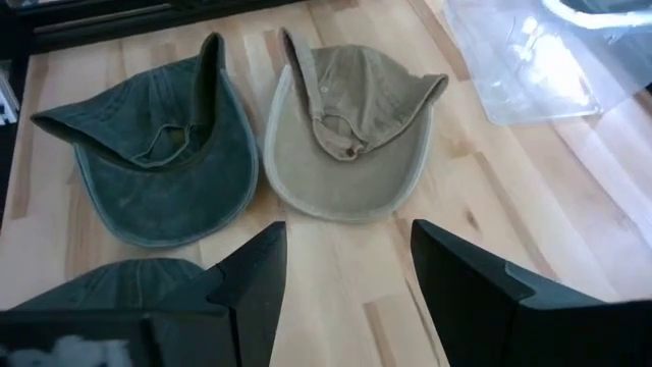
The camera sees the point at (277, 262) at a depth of 8.7 cm.
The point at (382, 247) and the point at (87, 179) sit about 28.2 cm from each other.
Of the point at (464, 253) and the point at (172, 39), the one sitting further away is the point at (172, 39).
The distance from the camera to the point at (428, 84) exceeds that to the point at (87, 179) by 4.7 cm.
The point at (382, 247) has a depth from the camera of 31.7 cm.
